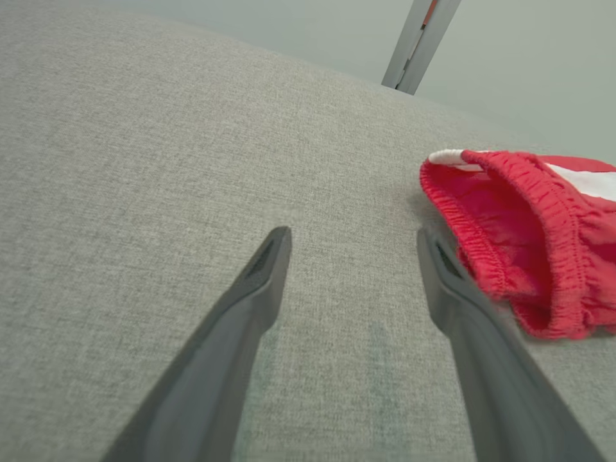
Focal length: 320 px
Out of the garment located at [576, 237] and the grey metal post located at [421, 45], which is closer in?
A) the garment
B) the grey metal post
A
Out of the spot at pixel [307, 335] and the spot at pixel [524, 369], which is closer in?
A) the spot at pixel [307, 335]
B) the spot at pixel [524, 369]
B
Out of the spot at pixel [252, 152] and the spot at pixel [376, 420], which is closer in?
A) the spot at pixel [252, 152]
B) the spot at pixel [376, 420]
B
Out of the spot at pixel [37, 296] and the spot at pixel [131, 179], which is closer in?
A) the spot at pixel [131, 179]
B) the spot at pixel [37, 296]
B
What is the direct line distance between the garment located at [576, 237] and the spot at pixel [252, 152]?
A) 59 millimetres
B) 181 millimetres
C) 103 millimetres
B
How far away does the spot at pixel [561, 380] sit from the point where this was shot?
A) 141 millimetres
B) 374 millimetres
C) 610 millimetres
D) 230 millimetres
A
